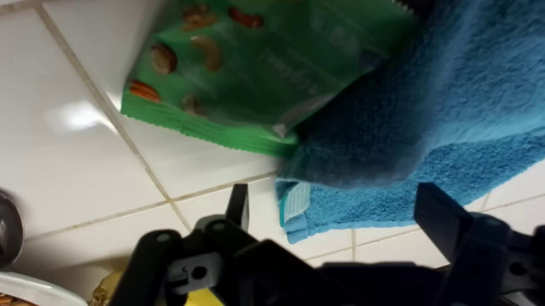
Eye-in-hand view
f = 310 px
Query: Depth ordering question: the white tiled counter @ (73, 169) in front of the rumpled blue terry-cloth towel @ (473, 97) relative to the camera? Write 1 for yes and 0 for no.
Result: 0
